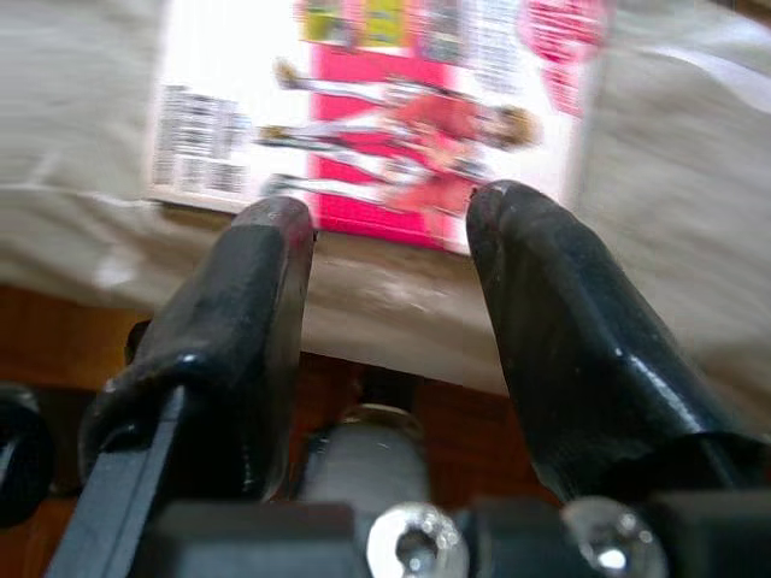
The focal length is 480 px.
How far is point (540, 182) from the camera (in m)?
0.224
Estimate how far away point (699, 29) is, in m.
0.221
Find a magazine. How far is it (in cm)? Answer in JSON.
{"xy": [386, 108], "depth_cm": 23.0}
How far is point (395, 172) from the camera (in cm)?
22.9
